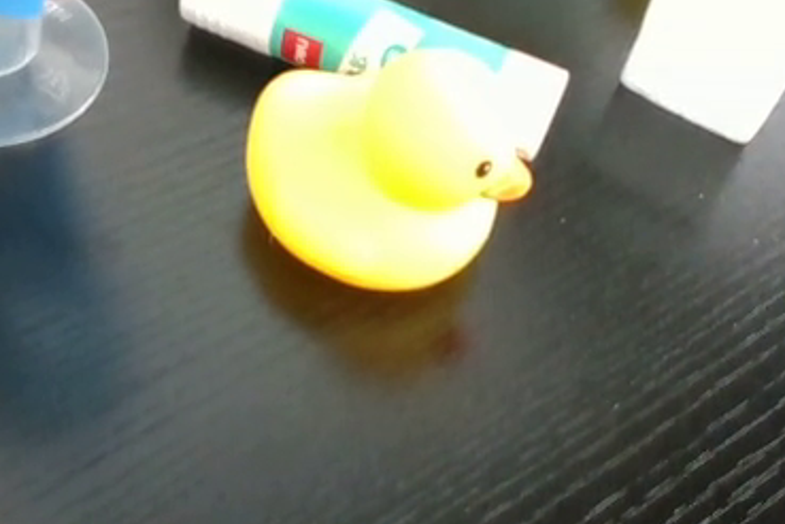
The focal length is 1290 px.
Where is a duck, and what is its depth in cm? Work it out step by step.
Location: (377, 175)
Edges: (251, 198), (519, 152)
Size in the image = √((519 - 251)² + (198 - 152)²) = 272 px
Real size ≈ 5.3 cm
Distance from the camera = focal length × real size / size in the image = 1290 × 5.3 / 272 = 25.1 cm
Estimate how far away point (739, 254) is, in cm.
27.5
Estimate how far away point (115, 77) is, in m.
0.276
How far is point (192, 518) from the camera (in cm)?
21.7
